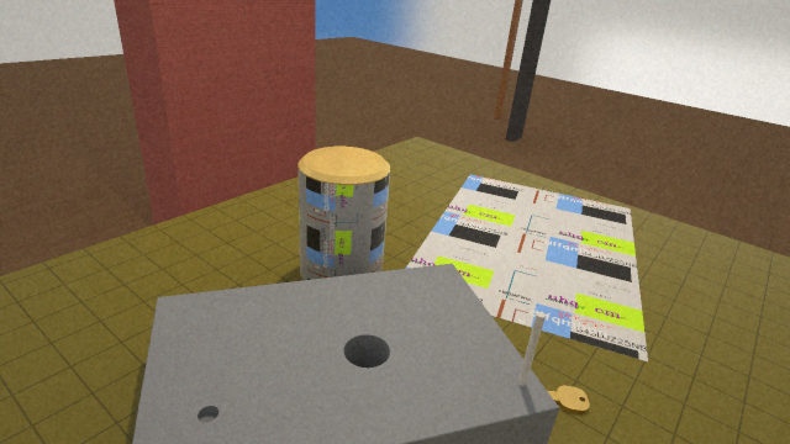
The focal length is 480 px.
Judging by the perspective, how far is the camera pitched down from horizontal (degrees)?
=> 28
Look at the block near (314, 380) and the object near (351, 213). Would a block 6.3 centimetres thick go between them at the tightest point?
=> no
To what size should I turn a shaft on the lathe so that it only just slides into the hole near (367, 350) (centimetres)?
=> 2.8
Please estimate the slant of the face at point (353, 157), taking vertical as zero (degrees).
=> 90
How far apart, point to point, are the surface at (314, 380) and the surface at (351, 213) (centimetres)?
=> 14.0
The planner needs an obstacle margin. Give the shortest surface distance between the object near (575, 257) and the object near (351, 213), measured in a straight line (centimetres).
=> 1.3
